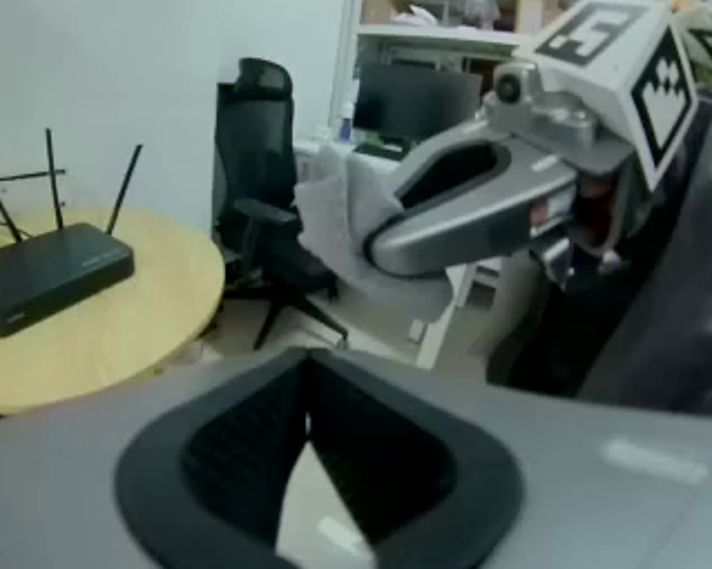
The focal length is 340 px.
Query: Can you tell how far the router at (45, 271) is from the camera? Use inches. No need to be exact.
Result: ~14 inches
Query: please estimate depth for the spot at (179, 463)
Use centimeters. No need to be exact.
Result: ~6 centimeters
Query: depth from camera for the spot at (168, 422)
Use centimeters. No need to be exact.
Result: ~7 centimeters
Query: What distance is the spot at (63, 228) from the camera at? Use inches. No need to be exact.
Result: ~18 inches
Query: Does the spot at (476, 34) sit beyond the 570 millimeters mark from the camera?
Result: yep
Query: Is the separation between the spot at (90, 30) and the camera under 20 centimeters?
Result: nope
